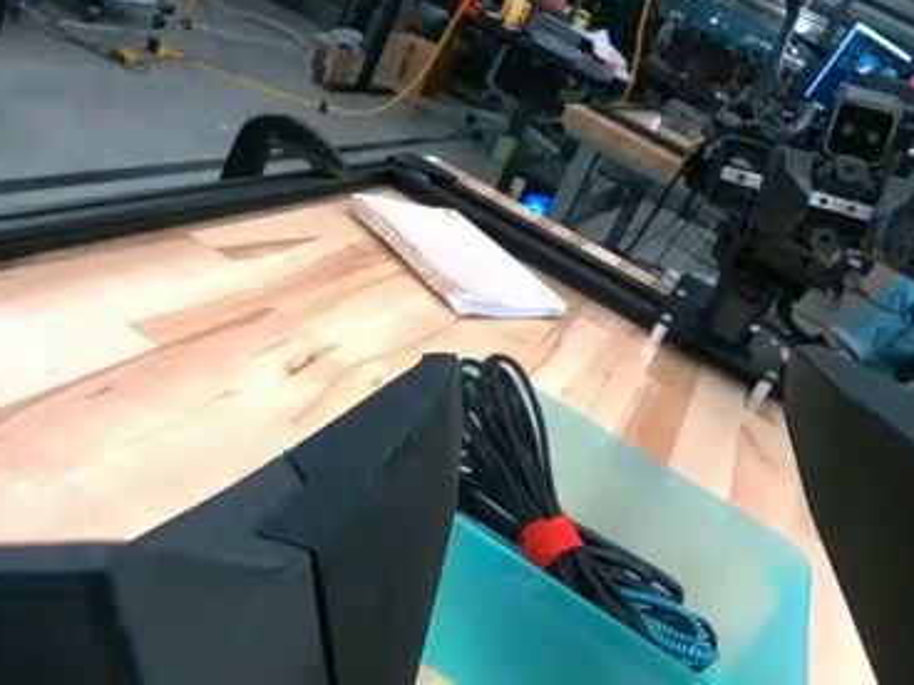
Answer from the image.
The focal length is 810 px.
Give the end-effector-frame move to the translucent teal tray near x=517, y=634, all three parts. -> left 2.2 cm, down 17.1 cm, forward 12.3 cm
